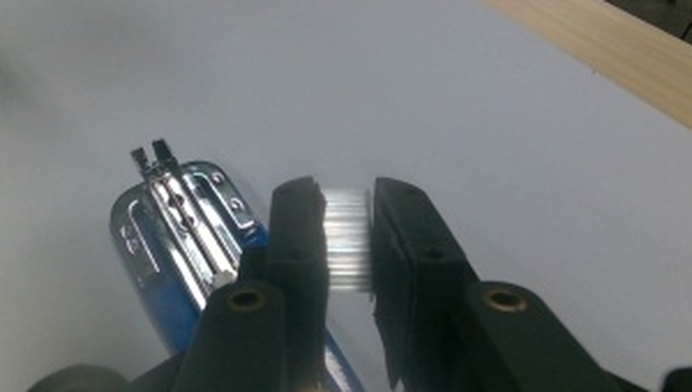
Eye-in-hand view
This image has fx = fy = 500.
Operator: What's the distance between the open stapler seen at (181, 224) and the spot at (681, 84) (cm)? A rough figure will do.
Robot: That's roughly 31 cm.
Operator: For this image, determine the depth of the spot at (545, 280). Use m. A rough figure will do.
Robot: Depth: 0.21 m.
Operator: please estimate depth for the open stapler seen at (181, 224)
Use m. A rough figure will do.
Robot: 0.19 m or so.
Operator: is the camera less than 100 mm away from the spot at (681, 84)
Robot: no
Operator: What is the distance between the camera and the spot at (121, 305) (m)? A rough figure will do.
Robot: The camera is 0.20 m from the spot at (121, 305).
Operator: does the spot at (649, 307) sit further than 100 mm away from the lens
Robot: yes
